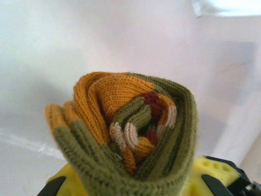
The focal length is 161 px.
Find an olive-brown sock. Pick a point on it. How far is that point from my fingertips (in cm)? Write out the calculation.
Where the fingertips would meet: pixel (133, 157), depth ≈ 9.4 cm
Olive-brown sock: pixel (130, 139), depth ≈ 6.7 cm
Ahead = object depth − fingertip depth = 6.7 − 9.4 = -2.7 cm
Right of the fingertips ≈ -0.2 cm
Down from the fingertips ≈ -1.8 cm
Straight-line distance = √(ahead² + right² + down²) = √((-2.7)² + (-0.2)² + (-1.8)²) = 3.3 cm
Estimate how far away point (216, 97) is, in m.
0.278
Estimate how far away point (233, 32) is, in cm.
23.7
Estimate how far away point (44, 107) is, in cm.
11.2
